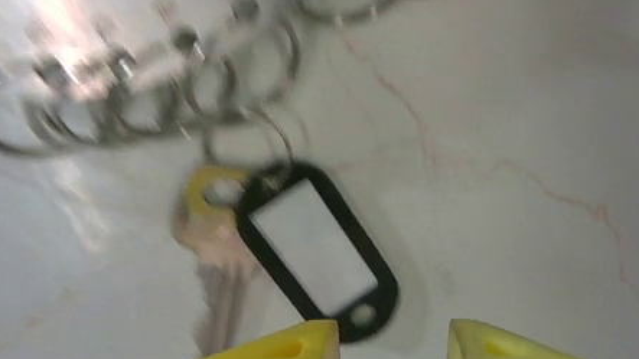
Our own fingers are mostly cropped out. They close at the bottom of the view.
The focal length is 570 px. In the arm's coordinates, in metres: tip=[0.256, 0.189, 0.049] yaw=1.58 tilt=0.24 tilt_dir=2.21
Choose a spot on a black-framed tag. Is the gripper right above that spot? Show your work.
Black-framed tag: at (319, 254)
Going straight down, the gripper lands at: (364, 250)
Offset right in the picture ≈ -0.010 m
Offset up in the picture ≈ 0.000 m
Picture right, in the arm's axes = (cos(yaw), sin(yaw)) = (cos(1.58), sin(1.58)) = (-0.009, 1.000)
Picture up, in the arm's axes = (-sin(yaw), cos(yaw)) = (-1.000, -0.009)
Move = offset right × picture right + offset up × picture up = -0.010 × (-0.009, 1.000) + 0.000 × (-1.000, -0.009) = (0.000, -0.010) m
Goal = tip + move = (0.256, 0.189) + (0.000, -0.010) = (0.256, 0.179) m
Distance to move = √(0.000² + (-0.010)²) = 0.010 m
Lined up (within 0.02 m)? 0.010 < 0.02, so yes
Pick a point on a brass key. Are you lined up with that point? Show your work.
Brass key: at (218, 254)
Going straight down, the gripper lands at: (364, 250)
Offset right in the picture ≈ -0.031 m
Offset up in the picture ≈ 0.001 m
Picture right, in the arm's axes = (cos(yaw), sin(yaw)) = (cos(1.58), sin(1.58)) = (-0.009, 1.000)
Picture up, in the arm's axes = (-sin(yaw), cos(yaw)) = (-1.000, -0.009)
Move = offset right × picture right + offset up × picture up = -0.031 × (-0.009, 1.000) + 0.001 × (-1.000, -0.009) = (-0.001, -0.031) m
Goal = tip + move = (0.256, 0.189) + (-0.001, -0.031) = (0.255, 0.158) m
Distance to move = √((-0.001)² + (-0.031)²) = 0.031 m
Lined up (within 0.02 m)? 0.031 ≥ 0.02, so no
